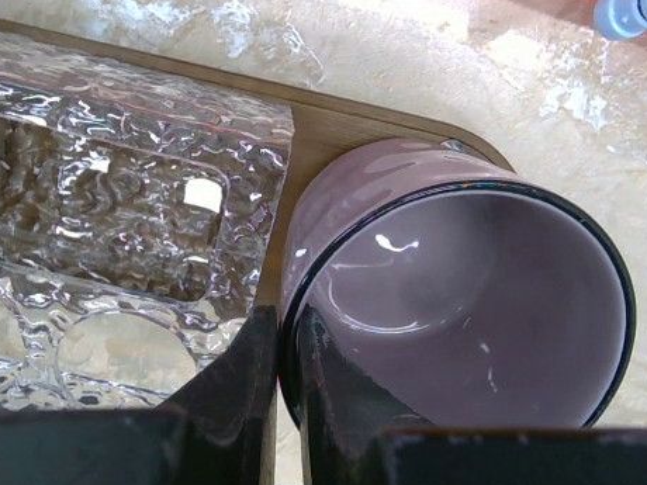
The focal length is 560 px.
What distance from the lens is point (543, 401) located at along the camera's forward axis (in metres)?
0.157

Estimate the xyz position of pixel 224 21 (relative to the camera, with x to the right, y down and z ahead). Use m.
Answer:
(-0.039, -0.086, 0.215)

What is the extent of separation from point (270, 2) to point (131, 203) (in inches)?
3.70

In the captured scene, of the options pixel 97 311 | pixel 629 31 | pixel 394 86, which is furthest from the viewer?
pixel 394 86

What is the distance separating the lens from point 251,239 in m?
0.130

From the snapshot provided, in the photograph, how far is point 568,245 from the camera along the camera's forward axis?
14.6 cm

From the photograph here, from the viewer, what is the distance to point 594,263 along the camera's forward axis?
0.139m

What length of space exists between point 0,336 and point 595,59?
288 millimetres

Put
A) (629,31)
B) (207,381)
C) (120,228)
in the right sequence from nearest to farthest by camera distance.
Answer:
1. (207,381)
2. (629,31)
3. (120,228)

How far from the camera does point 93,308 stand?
135mm

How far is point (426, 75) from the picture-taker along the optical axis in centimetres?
22.7

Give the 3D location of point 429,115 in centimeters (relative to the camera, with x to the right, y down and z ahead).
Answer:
(4.4, -5.2, 23.2)

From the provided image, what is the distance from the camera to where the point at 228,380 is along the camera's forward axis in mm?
91

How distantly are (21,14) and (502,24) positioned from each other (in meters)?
0.188

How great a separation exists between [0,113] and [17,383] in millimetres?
73

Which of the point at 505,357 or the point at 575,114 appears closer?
the point at 505,357

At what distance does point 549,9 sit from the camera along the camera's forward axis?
222mm

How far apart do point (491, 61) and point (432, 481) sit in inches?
8.77

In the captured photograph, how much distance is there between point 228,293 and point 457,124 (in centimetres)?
14.1

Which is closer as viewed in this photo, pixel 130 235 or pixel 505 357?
pixel 505 357

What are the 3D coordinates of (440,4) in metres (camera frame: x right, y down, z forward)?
(0.045, -0.092, 0.219)

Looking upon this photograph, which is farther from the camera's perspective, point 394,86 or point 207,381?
point 394,86

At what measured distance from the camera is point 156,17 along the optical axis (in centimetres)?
21.2
